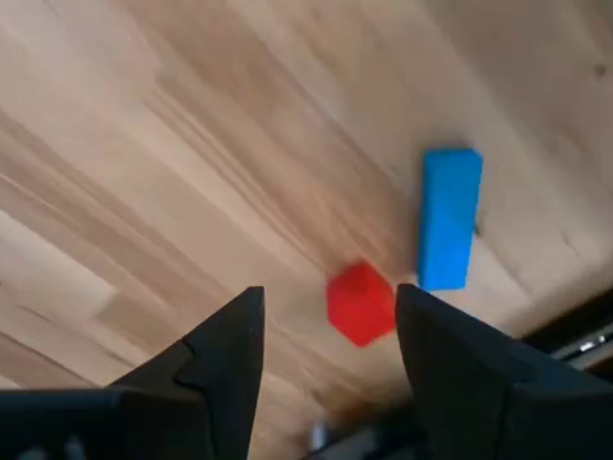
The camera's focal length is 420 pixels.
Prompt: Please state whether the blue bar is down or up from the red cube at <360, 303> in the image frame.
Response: up

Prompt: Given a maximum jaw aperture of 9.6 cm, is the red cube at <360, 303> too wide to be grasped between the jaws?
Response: no

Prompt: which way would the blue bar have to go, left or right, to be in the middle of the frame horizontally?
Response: left

